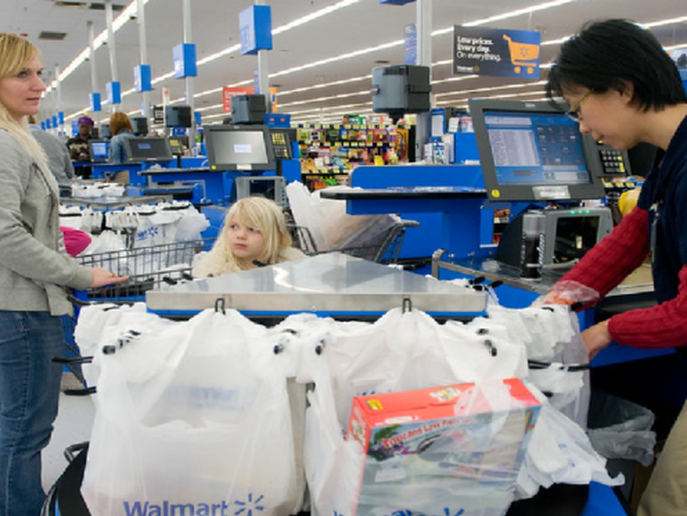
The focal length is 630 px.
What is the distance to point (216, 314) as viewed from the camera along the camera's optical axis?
3.48ft

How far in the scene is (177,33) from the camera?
14.7 meters

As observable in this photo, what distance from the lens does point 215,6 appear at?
38.9 ft

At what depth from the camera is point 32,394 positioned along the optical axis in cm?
188

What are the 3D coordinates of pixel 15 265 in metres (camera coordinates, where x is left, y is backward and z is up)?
(0.91, -1.74, -0.02)

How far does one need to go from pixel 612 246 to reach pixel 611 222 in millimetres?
426

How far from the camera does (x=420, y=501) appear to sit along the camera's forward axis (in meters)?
0.96

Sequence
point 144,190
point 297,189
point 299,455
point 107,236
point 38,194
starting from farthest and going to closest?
point 144,190, point 107,236, point 297,189, point 38,194, point 299,455

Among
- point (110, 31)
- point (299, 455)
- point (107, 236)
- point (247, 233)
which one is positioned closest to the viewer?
point (299, 455)

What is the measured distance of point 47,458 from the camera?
9.48 feet

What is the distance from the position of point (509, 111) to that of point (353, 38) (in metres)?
13.4

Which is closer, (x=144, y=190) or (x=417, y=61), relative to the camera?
(x=417, y=61)

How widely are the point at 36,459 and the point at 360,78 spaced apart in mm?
20253

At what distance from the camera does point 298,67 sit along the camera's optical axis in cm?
1903

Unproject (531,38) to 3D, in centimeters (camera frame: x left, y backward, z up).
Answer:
(-310, -1045, 363)

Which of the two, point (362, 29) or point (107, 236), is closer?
point (107, 236)

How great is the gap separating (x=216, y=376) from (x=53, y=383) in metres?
1.15

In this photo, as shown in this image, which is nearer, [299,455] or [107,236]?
[299,455]

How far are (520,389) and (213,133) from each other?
410cm

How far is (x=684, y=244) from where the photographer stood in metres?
1.20

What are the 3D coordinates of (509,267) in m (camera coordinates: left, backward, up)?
(-0.56, -2.13, -0.03)

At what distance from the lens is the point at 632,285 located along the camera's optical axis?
1906 millimetres

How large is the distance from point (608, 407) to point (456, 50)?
8593 millimetres
